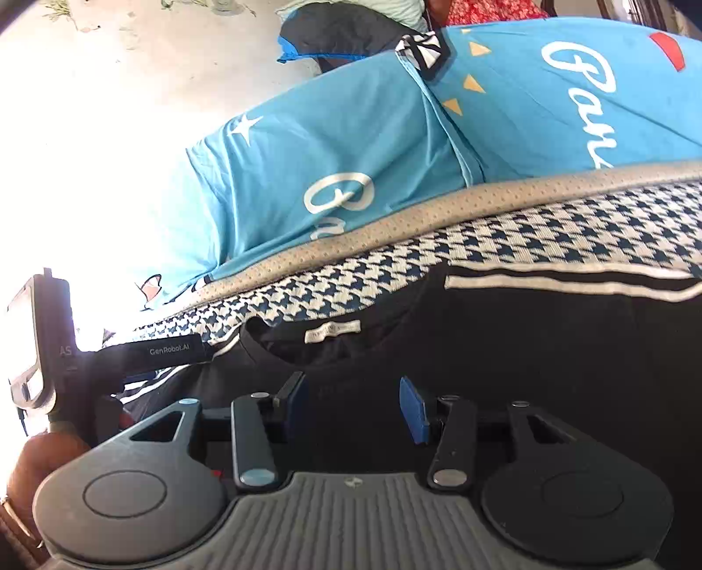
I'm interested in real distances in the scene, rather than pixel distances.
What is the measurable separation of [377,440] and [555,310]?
0.417ft

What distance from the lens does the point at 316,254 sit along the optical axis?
31.4cm

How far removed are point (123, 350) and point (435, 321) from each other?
0.21 meters

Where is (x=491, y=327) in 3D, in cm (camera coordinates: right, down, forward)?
(8.1, 1.4, 17.9)

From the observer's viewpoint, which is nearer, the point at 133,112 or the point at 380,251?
the point at 380,251

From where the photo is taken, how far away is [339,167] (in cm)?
30.2

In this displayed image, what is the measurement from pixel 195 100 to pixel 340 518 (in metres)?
1.16

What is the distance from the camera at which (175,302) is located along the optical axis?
389 mm

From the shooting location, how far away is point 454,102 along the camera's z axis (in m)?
0.25

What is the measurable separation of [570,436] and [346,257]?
270 millimetres

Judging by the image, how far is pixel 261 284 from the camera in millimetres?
340

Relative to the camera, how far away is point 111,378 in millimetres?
177

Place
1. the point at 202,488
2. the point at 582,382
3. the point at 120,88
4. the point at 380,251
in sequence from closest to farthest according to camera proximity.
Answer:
the point at 202,488 → the point at 582,382 → the point at 380,251 → the point at 120,88

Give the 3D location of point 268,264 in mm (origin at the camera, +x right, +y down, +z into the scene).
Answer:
(-89, -41, 333)

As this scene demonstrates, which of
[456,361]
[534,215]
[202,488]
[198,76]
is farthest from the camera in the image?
[198,76]

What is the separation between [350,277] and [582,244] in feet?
0.64

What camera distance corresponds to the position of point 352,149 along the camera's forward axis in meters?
0.29

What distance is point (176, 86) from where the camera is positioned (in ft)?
2.48

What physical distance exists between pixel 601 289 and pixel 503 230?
103 millimetres

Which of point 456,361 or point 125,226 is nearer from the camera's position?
point 456,361

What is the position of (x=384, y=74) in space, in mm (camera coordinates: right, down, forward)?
(30, -218, 254)

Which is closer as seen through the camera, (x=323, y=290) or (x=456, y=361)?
(x=456, y=361)

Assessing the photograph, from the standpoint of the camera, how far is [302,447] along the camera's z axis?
0.18m
